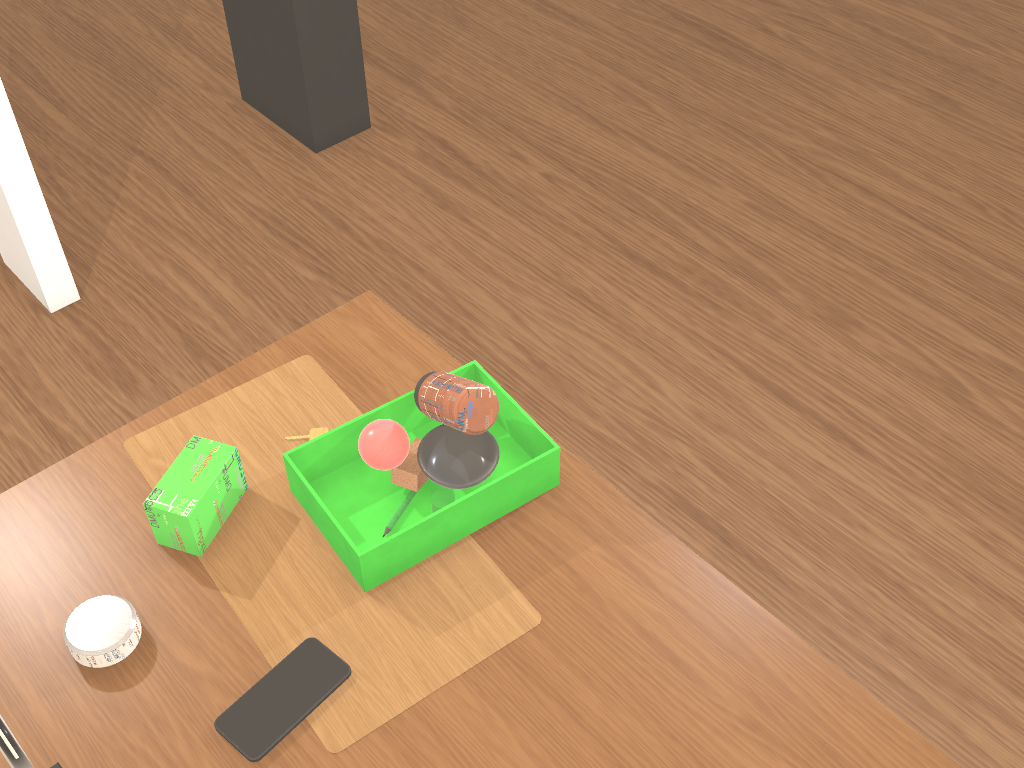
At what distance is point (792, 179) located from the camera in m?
3.161

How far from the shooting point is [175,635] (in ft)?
4.685

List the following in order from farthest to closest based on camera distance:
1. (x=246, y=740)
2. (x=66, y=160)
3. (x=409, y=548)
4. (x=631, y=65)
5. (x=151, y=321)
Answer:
(x=631, y=65)
(x=66, y=160)
(x=151, y=321)
(x=409, y=548)
(x=246, y=740)

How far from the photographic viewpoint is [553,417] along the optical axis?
2.562 metres

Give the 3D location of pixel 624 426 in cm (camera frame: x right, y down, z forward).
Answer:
(24.2, 9.2, 254.2)

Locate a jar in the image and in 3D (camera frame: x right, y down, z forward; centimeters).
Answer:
[457,402], at (-6.9, 2.3, 148.5)

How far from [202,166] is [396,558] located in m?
2.072

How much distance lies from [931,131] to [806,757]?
2.449 m

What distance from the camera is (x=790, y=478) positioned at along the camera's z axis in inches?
95.86

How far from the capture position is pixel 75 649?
137.8cm

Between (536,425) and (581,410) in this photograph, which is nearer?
(536,425)

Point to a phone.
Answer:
(282, 699)

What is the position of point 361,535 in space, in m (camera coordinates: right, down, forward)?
(-0.195, 0.196, 1.525)

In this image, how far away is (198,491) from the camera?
1.477 m

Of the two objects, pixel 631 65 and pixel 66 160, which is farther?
pixel 631 65

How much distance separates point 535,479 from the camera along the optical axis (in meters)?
1.543

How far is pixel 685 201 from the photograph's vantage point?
3098 mm

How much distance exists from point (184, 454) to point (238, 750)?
396mm

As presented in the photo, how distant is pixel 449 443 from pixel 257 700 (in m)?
0.420
